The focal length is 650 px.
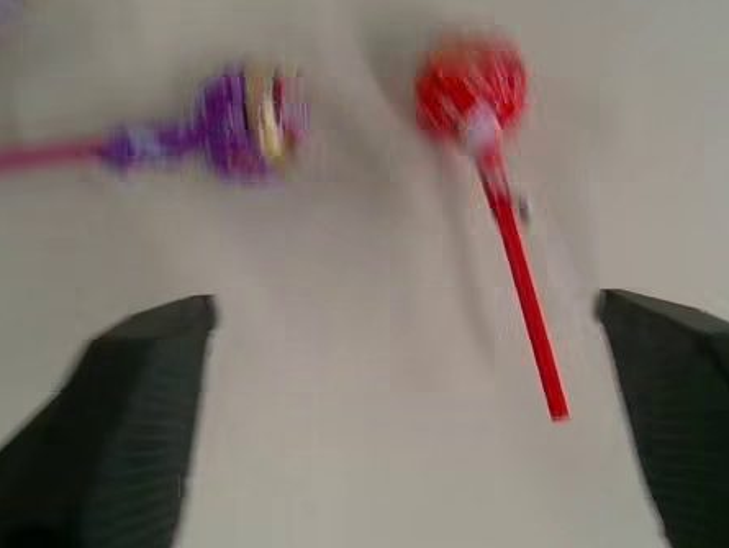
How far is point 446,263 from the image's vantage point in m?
0.160

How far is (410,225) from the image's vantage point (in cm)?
16.2

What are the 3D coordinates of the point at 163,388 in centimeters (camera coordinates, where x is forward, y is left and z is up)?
(7.7, 2.4, -1.4)

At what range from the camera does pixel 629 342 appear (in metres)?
0.092

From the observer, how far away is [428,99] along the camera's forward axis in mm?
161

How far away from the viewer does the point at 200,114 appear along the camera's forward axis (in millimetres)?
161

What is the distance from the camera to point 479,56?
16.0cm

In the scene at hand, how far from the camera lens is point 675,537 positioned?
7.7 cm

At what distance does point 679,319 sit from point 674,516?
0.024 meters

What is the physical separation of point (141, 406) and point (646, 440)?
0.065 meters

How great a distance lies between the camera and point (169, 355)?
0.081 meters

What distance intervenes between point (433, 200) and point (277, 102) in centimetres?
4.6

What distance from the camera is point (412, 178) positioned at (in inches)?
6.47

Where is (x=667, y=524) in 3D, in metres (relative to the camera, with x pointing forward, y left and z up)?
(0.079, -0.038, -0.031)

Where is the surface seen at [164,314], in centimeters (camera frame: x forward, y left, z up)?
(9.6, 2.9, -0.6)

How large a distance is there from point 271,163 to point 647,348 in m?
0.103
